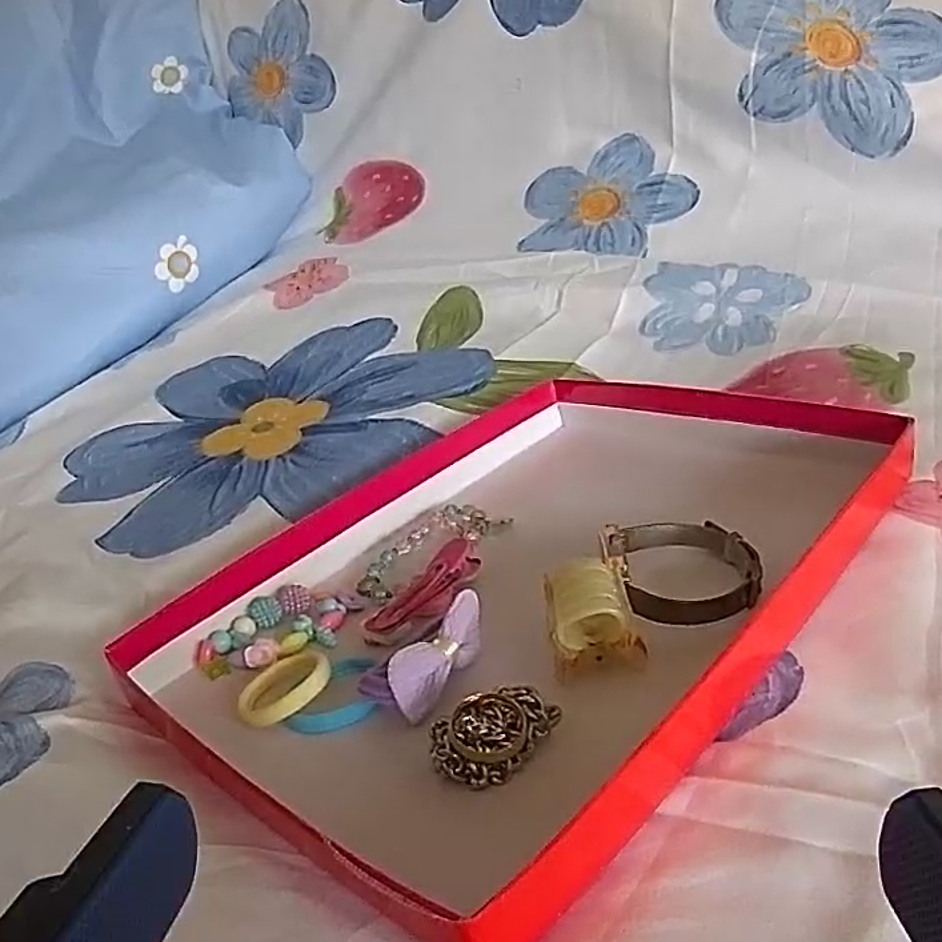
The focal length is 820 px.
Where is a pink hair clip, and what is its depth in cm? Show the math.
Location: (393, 616)
Edge pixels: (377, 645), (475, 553)
Size in pixels = √((475 − 377)² + (645 − 553)²) = 134 px
Actual size ≈ 5.5 cm
Distance from the camera = focal length × actual size / size in pixels = 820 × 5.5 / 134 = 33.7 cm
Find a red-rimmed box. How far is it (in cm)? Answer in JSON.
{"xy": [474, 874], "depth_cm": 20.5}
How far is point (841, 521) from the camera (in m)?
0.271
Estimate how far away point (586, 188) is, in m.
0.620
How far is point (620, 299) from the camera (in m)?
0.542
